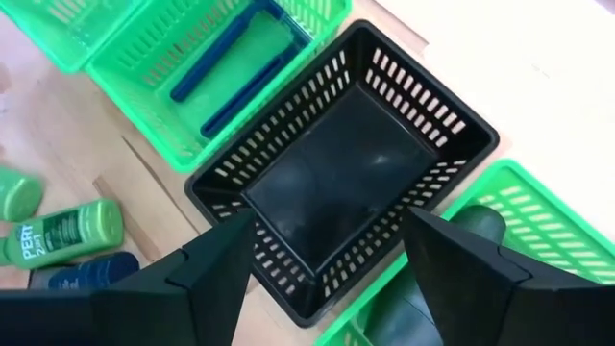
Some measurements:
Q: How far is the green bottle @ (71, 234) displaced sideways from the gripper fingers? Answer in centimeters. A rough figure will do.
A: left 18 centimeters
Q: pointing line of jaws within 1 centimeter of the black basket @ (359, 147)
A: no
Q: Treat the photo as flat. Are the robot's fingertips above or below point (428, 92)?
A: below
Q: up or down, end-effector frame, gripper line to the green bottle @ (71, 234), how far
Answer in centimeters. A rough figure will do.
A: down 7 centimeters
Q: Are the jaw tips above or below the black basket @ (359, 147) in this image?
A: below
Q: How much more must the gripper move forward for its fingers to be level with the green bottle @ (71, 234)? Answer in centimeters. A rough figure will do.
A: approx. 10 centimeters
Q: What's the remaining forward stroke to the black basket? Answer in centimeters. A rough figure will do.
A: approx. 13 centimeters
